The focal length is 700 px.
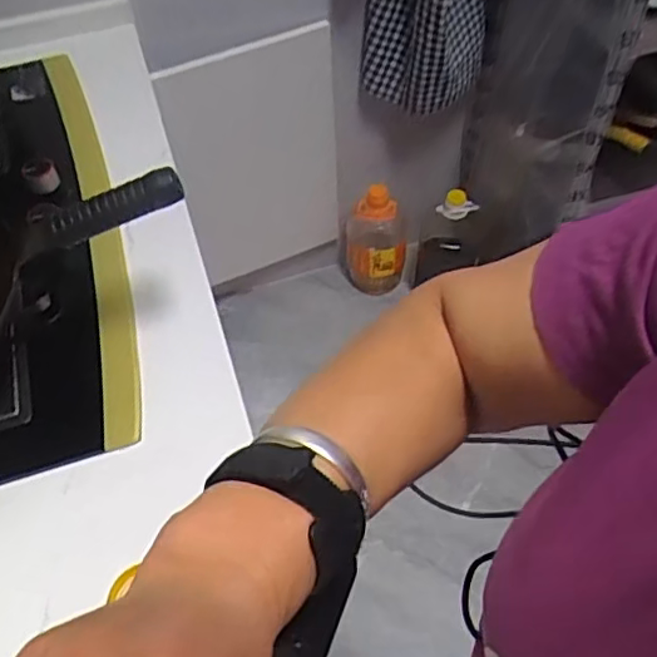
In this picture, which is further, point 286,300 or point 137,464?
point 286,300

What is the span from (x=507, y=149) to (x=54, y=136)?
853 mm

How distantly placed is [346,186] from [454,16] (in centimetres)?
45.2

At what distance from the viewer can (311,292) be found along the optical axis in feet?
6.079

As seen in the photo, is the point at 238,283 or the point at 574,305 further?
the point at 238,283

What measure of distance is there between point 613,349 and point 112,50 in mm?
1150

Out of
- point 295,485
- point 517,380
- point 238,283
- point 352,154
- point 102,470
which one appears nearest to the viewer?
point 295,485

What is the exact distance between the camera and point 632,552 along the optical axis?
258 mm

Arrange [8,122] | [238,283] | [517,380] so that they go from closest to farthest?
[517,380], [8,122], [238,283]

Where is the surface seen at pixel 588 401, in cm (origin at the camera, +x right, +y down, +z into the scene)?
(12.1, 3.4, 32.6)

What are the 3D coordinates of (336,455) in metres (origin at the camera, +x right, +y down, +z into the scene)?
(0.004, 0.056, 0.307)

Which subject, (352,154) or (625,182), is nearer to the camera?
(625,182)

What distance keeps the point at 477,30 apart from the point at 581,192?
1.224 feet

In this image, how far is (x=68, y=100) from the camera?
1.128 metres

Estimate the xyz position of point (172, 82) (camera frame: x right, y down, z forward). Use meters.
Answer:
(-0.283, -0.447, 1.267)

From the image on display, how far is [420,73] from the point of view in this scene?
4.322 feet

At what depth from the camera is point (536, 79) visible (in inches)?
51.79

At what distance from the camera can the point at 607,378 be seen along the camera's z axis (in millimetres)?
307

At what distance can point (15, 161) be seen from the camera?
105.4 cm

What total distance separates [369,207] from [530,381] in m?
1.374

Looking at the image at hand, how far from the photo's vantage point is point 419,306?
0.366 m

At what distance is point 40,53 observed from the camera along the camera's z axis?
1.235 m

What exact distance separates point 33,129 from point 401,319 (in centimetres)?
94.2
